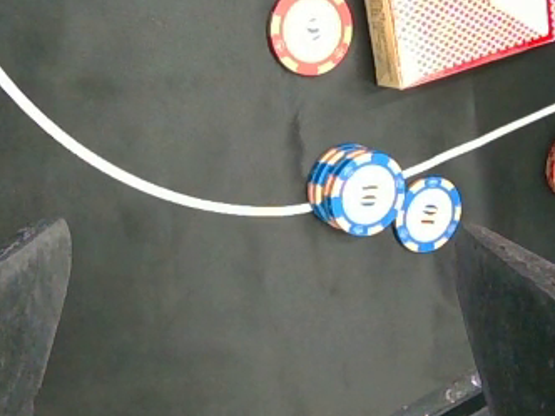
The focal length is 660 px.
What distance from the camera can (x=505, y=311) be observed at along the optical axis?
12.2 centimetres

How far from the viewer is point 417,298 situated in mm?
353

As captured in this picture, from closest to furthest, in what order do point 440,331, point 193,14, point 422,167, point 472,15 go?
1. point 193,14
2. point 472,15
3. point 422,167
4. point 440,331

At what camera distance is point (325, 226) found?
0.317 m

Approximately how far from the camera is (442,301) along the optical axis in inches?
14.19

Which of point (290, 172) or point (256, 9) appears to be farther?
point (290, 172)

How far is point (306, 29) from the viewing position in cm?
28.1

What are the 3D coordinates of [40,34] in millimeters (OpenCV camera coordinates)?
(-89, -65, 241)

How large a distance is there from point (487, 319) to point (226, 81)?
0.572ft

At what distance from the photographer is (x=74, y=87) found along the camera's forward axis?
251 mm

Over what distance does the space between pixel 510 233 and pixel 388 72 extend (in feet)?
0.434

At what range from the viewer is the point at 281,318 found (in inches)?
12.63

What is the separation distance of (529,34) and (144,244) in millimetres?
204

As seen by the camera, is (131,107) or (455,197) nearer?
(131,107)

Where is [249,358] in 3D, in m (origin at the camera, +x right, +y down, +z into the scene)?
(-0.013, 0.072, 0.320)

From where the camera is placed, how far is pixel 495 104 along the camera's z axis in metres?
0.339

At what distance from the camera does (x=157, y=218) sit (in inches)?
11.05

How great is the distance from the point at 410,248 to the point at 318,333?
63 mm

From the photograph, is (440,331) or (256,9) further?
(440,331)

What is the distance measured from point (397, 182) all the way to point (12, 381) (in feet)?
0.722

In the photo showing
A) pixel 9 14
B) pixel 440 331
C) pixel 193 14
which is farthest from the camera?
pixel 440 331

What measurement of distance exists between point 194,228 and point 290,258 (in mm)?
51

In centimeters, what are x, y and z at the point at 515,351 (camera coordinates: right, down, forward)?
(4.2, 2.5, 11.8)
